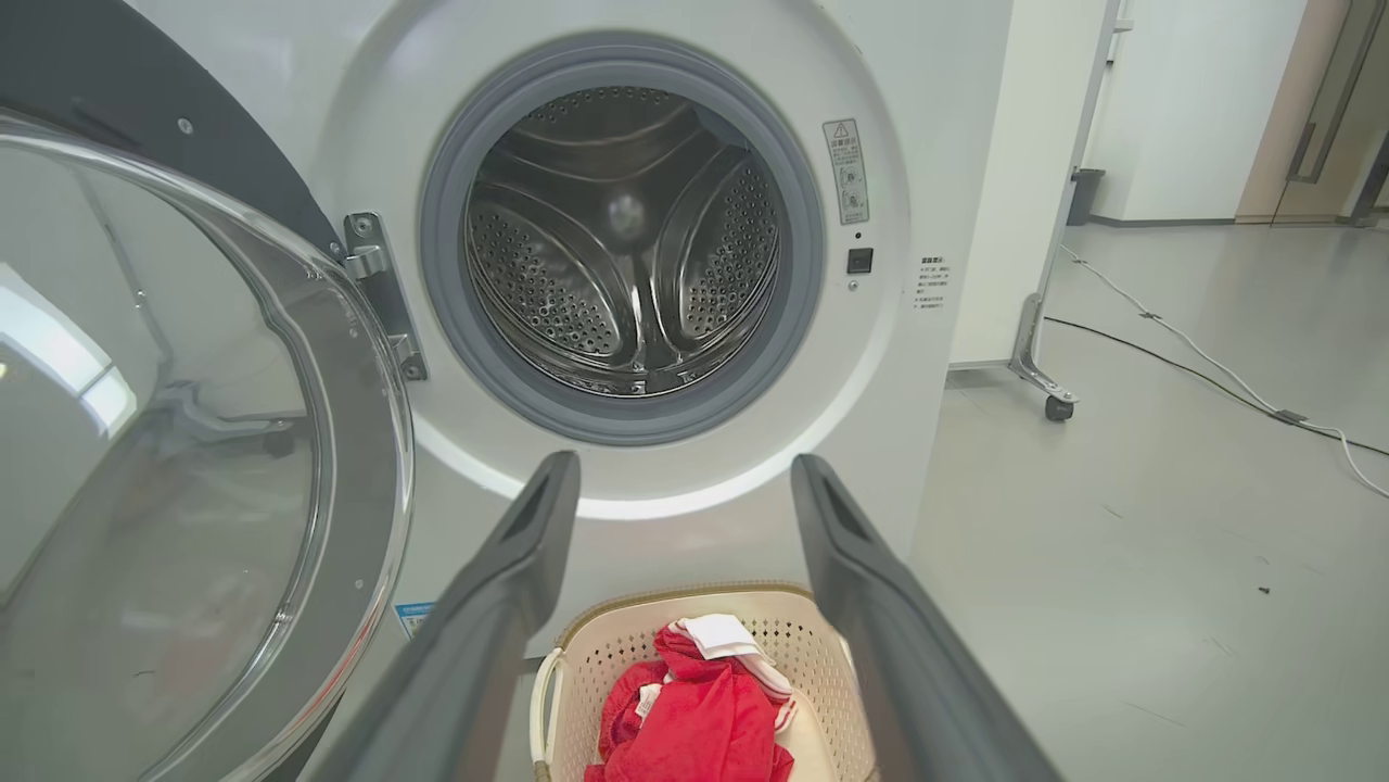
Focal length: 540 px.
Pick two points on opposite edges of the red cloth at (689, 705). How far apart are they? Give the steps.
Physical size ≈ 16.1 cm
Endpoints: (604, 705), (776, 705)
Size in the image = 776 − 604 = 172 px
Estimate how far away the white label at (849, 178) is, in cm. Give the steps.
Physical size ≈ 7.8 cm
Endpoints: (838, 121), (858, 222)
Size in the image = √((858 − 838)² + (222 − 121)²) = 103 px
Depth = focal length × physical size / size in the image = 540 × 7.8 / 103 = 40.9 cm
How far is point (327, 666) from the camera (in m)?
0.241
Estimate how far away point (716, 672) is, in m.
0.513
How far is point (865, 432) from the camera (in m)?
0.507
